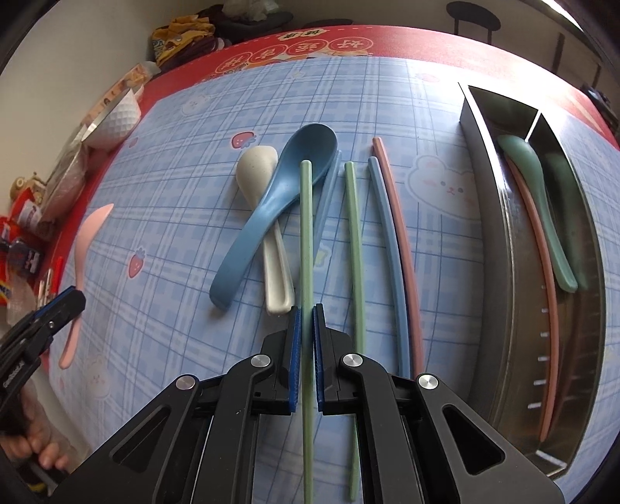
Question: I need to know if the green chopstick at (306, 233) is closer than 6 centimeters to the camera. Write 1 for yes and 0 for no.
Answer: 0

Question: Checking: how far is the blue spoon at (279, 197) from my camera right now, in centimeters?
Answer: Roughly 15.0 centimeters.

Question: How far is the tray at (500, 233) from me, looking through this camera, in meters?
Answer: Roughly 0.093 meters.

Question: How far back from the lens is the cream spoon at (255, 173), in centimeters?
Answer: Roughly 16.2 centimeters.

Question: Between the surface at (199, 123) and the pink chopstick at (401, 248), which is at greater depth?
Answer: The surface at (199, 123).

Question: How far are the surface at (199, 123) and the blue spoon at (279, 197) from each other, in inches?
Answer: Roughly 7.9 inches.

